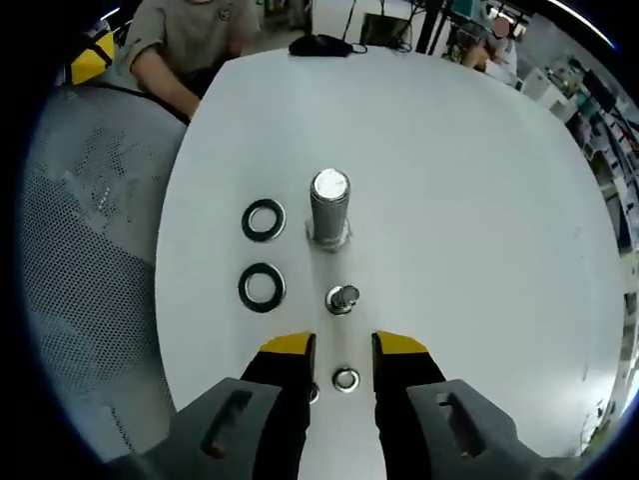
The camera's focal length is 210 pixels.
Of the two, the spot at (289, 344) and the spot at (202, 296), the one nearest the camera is the spot at (289, 344).
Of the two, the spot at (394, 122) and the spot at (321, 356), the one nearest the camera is the spot at (321, 356).
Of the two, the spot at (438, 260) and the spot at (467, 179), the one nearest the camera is the spot at (438, 260).
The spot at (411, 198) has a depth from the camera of 17.0cm.
